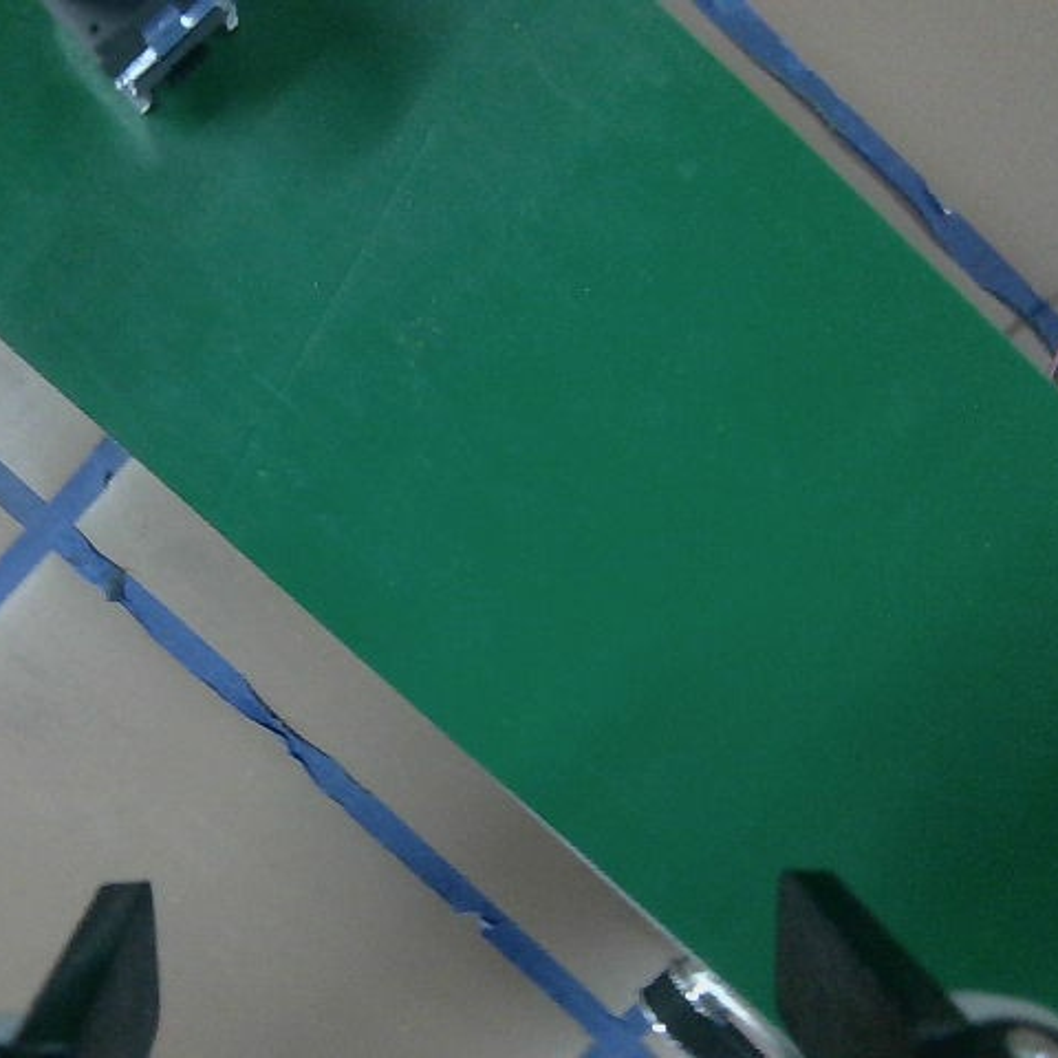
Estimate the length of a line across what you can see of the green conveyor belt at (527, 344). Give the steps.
Physical size: about 14.8 cm
Edge pixels: (300, 601), (749, 95)
Size in pixels = sqrt((749 - 300)^2 + (601 - 95)^2) = 676 px
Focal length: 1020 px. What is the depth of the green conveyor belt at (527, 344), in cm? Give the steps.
Depth = focal length * physical size / size in pixels = 1020 * 14.8 / 676 = 22.3 cm
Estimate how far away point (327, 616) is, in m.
0.233
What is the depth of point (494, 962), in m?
0.318
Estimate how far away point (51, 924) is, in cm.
32.0
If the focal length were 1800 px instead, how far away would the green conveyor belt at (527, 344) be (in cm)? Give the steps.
Depth = focal length * physical size / size in pixels = 1800 * 14.8 / 676 = 39.4 cm
